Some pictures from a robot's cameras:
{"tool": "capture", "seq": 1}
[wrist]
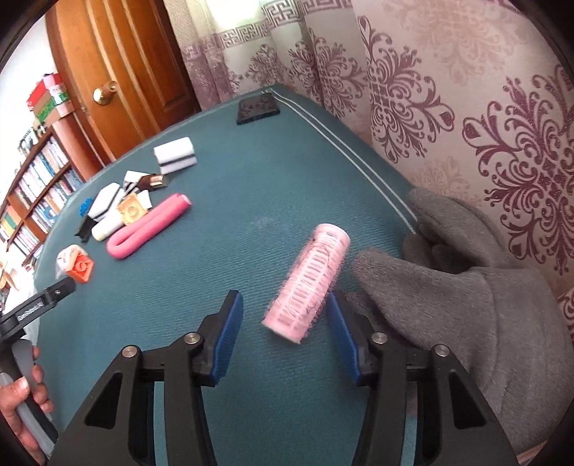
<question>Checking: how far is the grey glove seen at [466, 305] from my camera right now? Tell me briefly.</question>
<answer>Maybe 6.6 cm.</answer>
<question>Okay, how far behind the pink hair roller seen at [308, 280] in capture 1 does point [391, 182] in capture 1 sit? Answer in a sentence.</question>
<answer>That's about 7.5 cm.</answer>
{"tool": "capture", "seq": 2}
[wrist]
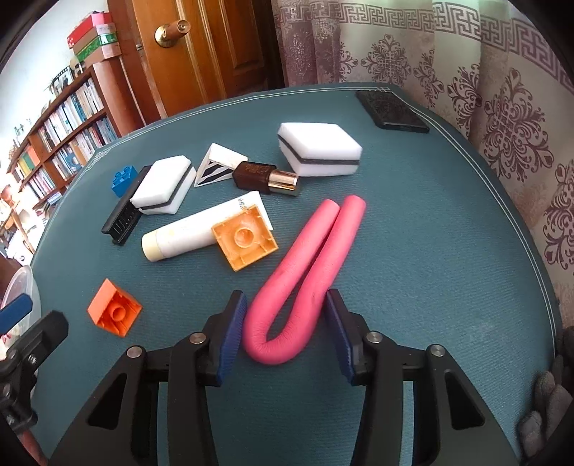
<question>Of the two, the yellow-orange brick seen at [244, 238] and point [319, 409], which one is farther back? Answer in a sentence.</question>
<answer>The yellow-orange brick seen at [244, 238] is farther.</answer>
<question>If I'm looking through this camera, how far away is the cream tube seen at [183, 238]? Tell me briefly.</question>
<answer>14.8 cm or so.</answer>
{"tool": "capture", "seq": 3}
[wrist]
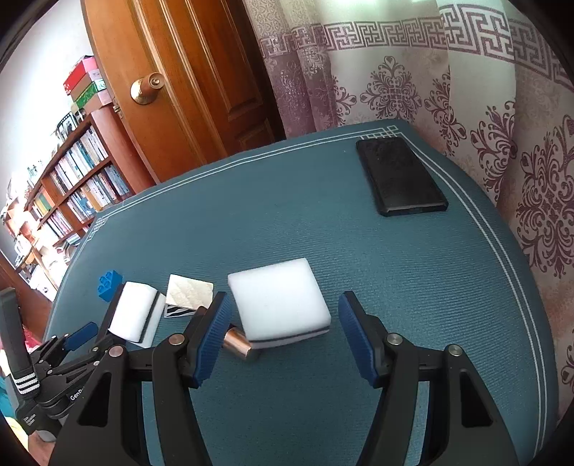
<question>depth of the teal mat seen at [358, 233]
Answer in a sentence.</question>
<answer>Its depth is about 19.1 cm.</answer>
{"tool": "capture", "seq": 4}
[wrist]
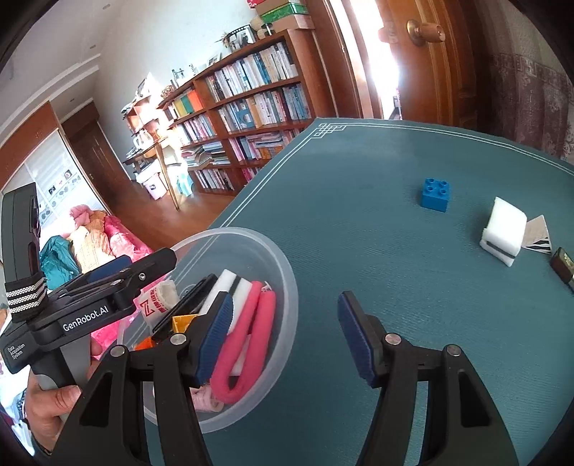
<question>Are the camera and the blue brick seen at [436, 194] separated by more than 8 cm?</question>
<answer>yes</answer>
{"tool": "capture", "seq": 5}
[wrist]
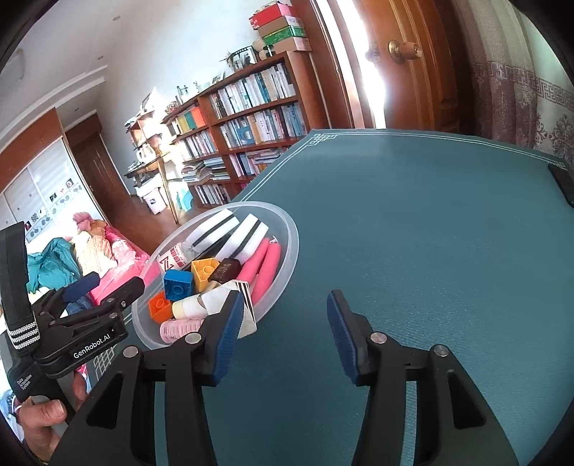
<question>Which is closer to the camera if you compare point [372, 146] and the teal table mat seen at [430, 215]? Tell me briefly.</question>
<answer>Going with the teal table mat seen at [430, 215].</answer>
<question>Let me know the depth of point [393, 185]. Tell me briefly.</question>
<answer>Maybe 28.3 cm.</answer>
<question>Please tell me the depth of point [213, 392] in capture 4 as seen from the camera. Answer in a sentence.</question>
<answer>The camera is 13.2 cm from point [213, 392] in capture 4.</answer>
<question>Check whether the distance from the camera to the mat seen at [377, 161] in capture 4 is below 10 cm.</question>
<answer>no</answer>
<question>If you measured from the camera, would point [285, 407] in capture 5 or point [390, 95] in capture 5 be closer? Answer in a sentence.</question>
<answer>I'd say point [285, 407] in capture 5.</answer>
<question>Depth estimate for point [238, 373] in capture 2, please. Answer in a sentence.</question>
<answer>The depth is 10.6 cm.</answer>
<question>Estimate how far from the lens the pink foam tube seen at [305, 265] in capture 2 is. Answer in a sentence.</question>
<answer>The pink foam tube seen at [305, 265] in capture 2 sits about 12.8 cm away.</answer>
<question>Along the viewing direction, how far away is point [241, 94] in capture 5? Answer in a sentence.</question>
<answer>Point [241, 94] in capture 5 sits about 117.2 cm away.</answer>
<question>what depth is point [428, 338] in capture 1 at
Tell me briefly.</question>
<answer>Roughly 7.3 cm.</answer>
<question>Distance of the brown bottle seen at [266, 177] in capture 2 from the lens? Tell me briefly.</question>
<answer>Approximately 17.1 cm.</answer>
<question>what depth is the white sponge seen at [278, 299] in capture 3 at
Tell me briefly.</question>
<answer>About 12.6 cm.</answer>
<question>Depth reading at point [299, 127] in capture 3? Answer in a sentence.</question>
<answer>The camera is 43.2 cm from point [299, 127] in capture 3.</answer>
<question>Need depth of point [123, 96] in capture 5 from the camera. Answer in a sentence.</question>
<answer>It's roughly 208.5 cm from the lens.</answer>
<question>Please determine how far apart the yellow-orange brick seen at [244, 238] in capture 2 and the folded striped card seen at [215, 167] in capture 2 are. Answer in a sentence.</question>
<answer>They're about 9.7 cm apart.</answer>
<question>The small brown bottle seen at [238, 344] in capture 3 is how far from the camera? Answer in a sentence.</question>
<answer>The camera is 13.4 cm from the small brown bottle seen at [238, 344] in capture 3.</answer>
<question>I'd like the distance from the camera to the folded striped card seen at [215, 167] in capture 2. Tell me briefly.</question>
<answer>19.1 cm, roughly.</answer>
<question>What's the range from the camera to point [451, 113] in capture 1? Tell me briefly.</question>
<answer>9.8 cm.</answer>
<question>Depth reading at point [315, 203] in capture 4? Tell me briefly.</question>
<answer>28.3 cm, roughly.</answer>
